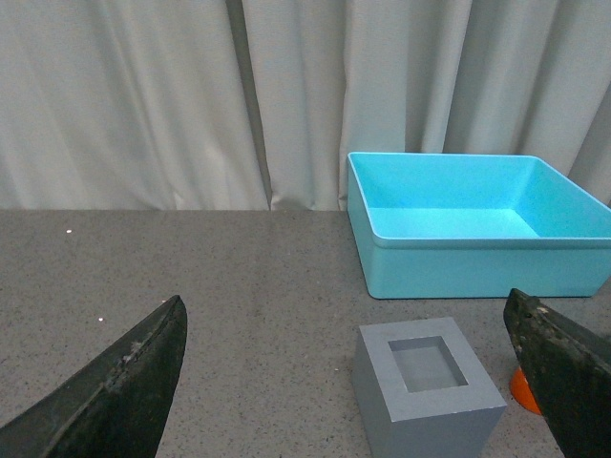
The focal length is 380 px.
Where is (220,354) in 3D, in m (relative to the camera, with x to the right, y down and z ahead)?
(-0.091, 0.128, 0.406)

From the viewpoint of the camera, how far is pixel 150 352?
0.254 feet

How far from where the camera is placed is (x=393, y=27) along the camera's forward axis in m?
0.500

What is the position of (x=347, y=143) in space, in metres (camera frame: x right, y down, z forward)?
(0.067, -0.143, 0.598)

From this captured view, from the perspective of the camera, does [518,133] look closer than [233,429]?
No

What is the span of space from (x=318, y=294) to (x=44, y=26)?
1.614 feet

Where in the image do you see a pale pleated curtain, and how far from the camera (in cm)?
(192, 96), 55.9 cm

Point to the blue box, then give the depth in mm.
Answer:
[476,229], 621 mm

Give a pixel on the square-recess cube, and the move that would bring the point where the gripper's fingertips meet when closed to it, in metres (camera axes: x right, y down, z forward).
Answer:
(424, 400), offset (0.079, 0.105, 0.181)

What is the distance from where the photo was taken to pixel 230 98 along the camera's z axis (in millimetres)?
544

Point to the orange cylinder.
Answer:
[521, 386]

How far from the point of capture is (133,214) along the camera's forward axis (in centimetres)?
63.8

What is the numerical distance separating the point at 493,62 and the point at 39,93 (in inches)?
25.91

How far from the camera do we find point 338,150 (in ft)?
2.046

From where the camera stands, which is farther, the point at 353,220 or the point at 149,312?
the point at 353,220

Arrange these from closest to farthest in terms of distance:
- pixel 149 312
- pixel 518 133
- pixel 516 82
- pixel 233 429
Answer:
pixel 233 429
pixel 149 312
pixel 516 82
pixel 518 133

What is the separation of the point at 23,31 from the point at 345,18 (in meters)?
0.421

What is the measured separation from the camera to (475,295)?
0.483m

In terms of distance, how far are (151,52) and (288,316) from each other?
1.308 ft

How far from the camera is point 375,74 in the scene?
534mm

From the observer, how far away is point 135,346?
7.6 centimetres
